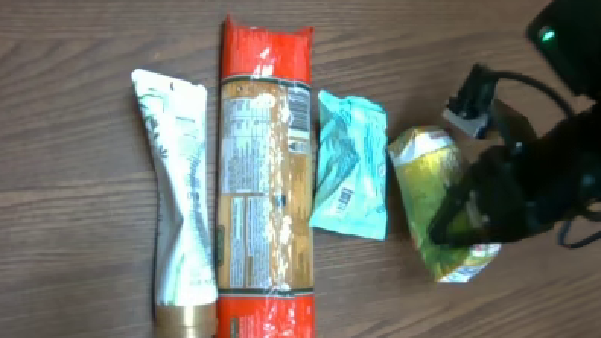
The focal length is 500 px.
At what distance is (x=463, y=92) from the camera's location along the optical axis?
0.404 m

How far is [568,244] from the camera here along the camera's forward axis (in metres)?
0.533

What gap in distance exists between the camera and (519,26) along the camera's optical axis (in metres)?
0.576

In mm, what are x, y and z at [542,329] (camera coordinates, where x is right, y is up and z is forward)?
(256, -170, 508)

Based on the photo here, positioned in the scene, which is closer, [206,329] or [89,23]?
[206,329]

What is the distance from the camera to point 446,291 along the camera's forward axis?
1.589 feet

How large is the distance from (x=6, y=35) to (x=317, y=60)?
0.269 metres

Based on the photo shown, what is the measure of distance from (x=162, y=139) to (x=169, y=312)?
0.132 m

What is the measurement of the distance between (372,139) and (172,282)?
0.214 metres

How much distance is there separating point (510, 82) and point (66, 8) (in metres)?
0.454

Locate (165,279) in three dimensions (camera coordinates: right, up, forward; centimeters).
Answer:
(-10.2, -8.4, 36.9)

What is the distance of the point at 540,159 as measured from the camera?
349mm

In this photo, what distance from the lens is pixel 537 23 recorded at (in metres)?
0.338

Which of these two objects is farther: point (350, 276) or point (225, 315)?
point (350, 276)

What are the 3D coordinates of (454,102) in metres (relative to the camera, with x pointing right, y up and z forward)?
(0.126, 0.054, 0.410)

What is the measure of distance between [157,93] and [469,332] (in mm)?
370

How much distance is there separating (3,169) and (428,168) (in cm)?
35.1

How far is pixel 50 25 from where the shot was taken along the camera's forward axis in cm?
42.4

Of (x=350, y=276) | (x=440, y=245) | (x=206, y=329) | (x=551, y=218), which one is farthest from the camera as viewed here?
(x=350, y=276)

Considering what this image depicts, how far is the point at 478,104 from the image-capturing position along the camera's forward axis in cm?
39.3

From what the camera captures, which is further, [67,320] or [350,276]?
[350,276]

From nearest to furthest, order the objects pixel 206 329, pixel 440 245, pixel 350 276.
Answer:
pixel 206 329
pixel 440 245
pixel 350 276

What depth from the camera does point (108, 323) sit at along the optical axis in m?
0.390
